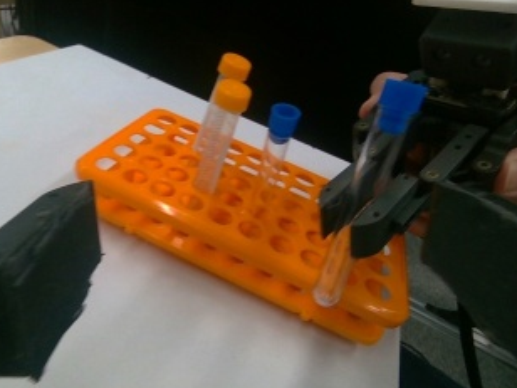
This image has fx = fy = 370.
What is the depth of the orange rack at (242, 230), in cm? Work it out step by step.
Physical span ≈ 24.0 cm
Edges: (101, 142), (406, 295)
Span in pixels = √((406 − 101)² + (295 − 142)²) = 341 px
Depth = focal length × physical span ÷ span in pixels = 370 × 24.0 ÷ 341 = 26.0 cm
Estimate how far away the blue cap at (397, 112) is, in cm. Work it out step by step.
Physical span ≈ 2.1 cm
Edges: (390, 134), (407, 83)
Span in pixels = √((407 − 390)² + (134 − 83)²) = 54 px
Depth = focal length × physical span ÷ span in pixels = 370 × 2.1 ÷ 54 = 14.4 cm
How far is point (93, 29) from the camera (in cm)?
132.9
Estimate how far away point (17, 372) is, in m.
0.066
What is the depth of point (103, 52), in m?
1.348
